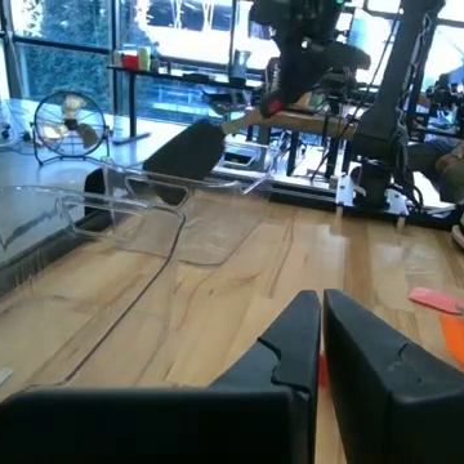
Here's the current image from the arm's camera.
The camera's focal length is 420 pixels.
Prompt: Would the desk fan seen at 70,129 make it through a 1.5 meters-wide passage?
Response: yes

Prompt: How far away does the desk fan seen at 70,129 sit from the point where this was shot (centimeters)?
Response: About 389.1 centimeters.

